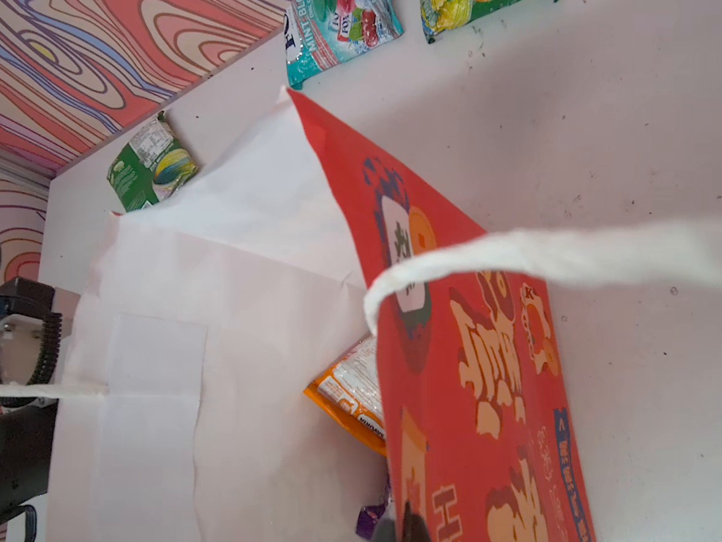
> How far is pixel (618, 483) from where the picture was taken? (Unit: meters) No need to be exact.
approx. 0.27 m
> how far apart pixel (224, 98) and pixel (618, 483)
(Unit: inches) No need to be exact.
approx. 25 in
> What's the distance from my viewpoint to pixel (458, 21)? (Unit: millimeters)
approx. 432 mm
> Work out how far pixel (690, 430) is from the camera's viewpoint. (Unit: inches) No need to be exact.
approx. 10 in
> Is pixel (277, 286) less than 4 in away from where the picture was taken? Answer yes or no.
no
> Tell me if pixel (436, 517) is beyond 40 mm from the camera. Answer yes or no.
yes
